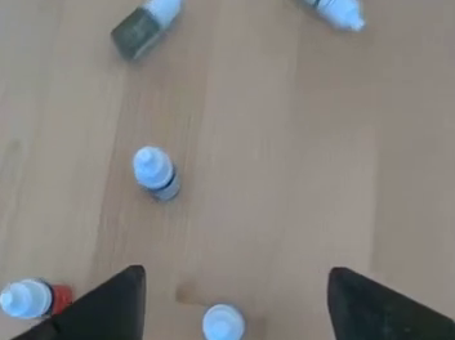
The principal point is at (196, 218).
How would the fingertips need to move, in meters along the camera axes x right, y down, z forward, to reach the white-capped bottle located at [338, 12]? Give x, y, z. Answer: (0.066, -0.126, 0.109)
